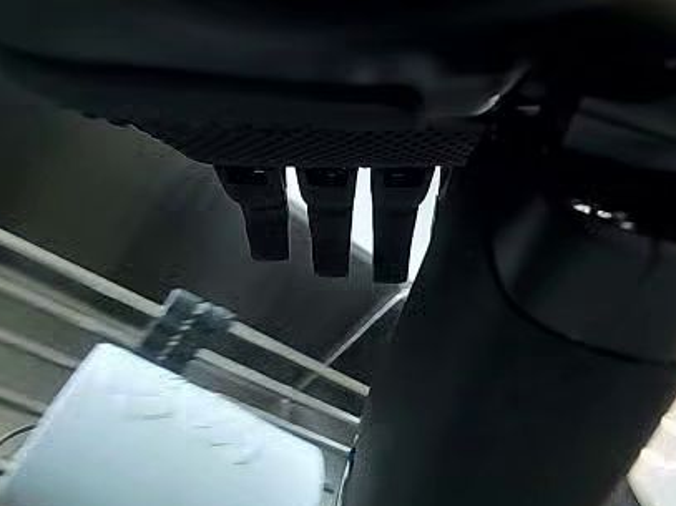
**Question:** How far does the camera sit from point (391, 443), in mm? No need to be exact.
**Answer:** approximately 97 mm

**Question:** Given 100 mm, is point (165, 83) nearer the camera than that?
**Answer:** yes

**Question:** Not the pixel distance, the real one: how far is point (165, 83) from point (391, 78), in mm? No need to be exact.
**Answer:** approximately 28 mm

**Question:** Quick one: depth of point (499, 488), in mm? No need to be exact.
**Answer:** approximately 84 mm

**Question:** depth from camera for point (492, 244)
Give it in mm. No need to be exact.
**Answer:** approximately 69 mm

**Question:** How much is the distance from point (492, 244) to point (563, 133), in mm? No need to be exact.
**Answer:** approximately 17 mm

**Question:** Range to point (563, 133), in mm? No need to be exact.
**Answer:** approximately 62 mm

